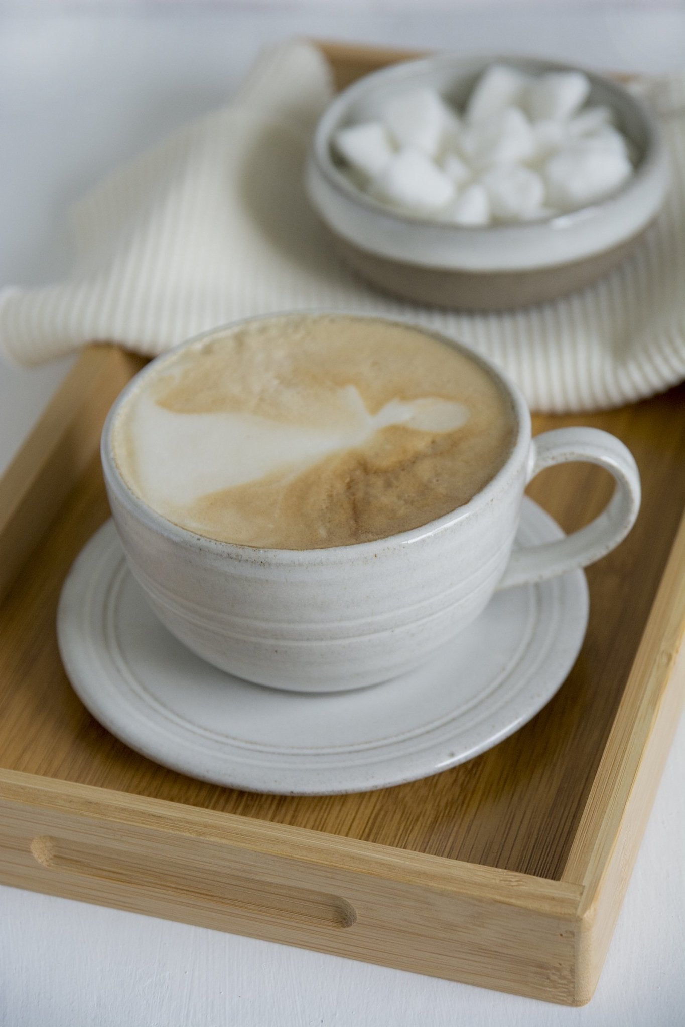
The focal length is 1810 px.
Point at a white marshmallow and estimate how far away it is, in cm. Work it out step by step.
Position in the image: (584, 176)
Opposite edges: (547, 187), (630, 161)
Apparent size = √((630 − 547)² + (187 − 161)²) = 87 px
True size ≈ 2.9 cm
Depth = focal length × true size / apparent size = 1810 × 2.9 / 87 = 60.3 cm
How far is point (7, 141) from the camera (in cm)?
84.1
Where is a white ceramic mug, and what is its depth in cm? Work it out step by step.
Position in the image: (361, 580)
Opposite edges: (155, 609), (636, 515)
Apparent size = √((636 − 155)² + (609 − 515)²) = 490 px
True size ≈ 12.4 cm
Depth = focal length × true size / apparent size = 1810 × 12.4 / 490 = 45.8 cm
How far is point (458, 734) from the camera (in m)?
0.473
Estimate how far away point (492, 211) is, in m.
0.620
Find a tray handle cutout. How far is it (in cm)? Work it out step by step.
Position in the image: (193, 884)
Opposite edges: (33, 850), (354, 918)
Apparent size = √((354 − 33)² + (918 − 850)²) = 328 px
True size ≈ 8.4 cm
Depth = focal length × true size / apparent size = 1810 × 8.4 / 328 = 46.4 cm
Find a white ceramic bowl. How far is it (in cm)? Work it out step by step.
Position in the image: (482, 247)
Opposite edges: (309, 195), (657, 210)
Apparent size = √((657 − 309)² + (210 − 195)²) = 348 px
True size ≈ 11.8 cm
Depth = focal length × true size / apparent size = 1810 × 11.8 / 348 = 61.4 cm
